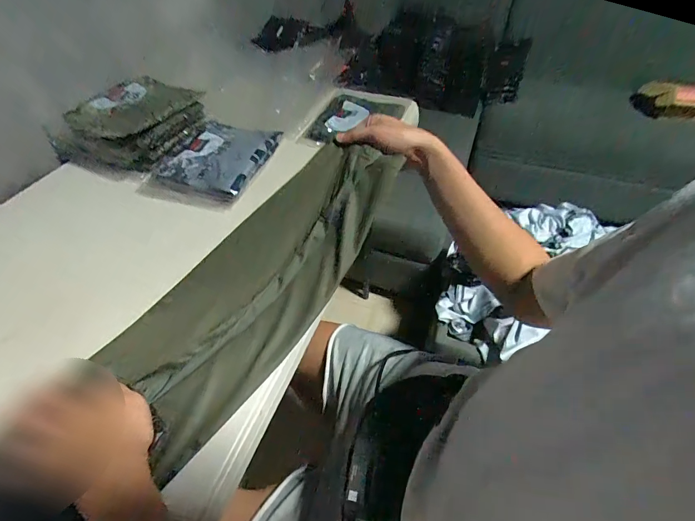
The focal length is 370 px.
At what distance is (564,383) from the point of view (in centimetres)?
28.6

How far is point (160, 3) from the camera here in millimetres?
949

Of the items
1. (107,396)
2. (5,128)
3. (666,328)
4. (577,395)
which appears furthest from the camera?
(5,128)

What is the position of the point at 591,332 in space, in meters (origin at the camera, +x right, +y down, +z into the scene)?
(0.181, 0.054, 0.275)

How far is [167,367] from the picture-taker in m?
0.432

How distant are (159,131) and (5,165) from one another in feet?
0.913

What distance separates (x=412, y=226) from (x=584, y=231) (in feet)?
1.472

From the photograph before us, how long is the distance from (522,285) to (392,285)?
87.9 centimetres

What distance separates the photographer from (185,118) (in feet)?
2.406

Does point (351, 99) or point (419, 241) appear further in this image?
point (419, 241)

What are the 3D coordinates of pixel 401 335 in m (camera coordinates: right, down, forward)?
(0.204, 0.284, 1.410)

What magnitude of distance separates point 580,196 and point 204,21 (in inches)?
58.67

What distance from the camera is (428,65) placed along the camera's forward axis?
1249 mm

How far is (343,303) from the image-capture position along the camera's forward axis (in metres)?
1.413

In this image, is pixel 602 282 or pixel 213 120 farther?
pixel 213 120

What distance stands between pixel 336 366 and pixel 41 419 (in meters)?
0.420

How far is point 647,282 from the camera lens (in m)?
0.255

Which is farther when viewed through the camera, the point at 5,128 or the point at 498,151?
the point at 498,151

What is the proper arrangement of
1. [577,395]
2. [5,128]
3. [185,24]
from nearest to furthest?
[577,395] → [5,128] → [185,24]

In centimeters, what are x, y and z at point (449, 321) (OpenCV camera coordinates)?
(26.6, 15.9, 96.8)

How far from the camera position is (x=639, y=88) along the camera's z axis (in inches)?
57.84

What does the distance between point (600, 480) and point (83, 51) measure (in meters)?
0.950

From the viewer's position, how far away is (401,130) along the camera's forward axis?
492 millimetres
